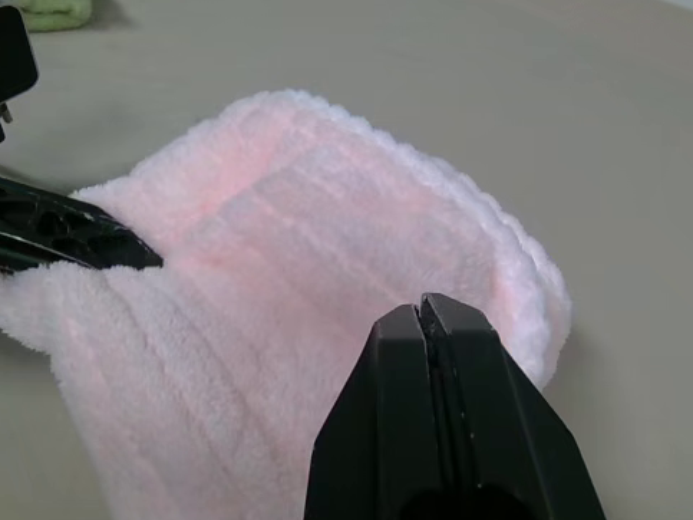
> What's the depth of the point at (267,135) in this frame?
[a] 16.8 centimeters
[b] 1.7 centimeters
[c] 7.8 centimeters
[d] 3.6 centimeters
a
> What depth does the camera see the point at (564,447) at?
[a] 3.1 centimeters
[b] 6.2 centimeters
b
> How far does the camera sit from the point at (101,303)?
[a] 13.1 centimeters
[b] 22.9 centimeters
a
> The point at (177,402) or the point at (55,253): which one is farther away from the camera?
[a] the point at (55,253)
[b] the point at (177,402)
a
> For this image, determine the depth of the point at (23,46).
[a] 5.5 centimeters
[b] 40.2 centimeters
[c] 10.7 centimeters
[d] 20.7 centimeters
d
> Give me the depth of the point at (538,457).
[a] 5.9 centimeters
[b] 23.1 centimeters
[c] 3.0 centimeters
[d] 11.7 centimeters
a
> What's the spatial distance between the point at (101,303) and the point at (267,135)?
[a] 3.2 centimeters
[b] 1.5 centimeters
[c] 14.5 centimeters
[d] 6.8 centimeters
d
